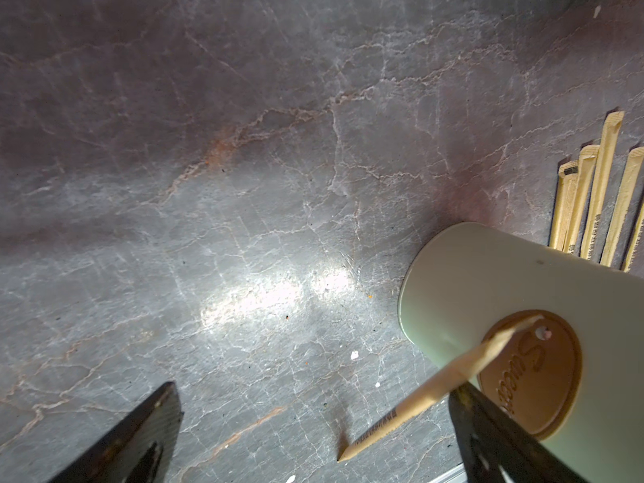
[request] Compute the depth of the point at [404, 393] in camera coordinates.
[reply] ~0.247 metres
[request] Camera-to-point at [18, 118] range?
[reply] ~0.099 metres
[request] what depth is the point at [374, 286] at
[reply] ~0.193 metres
[request] Find the distance between the point at [149, 71] and the camera.
[reply] ~0.110 metres
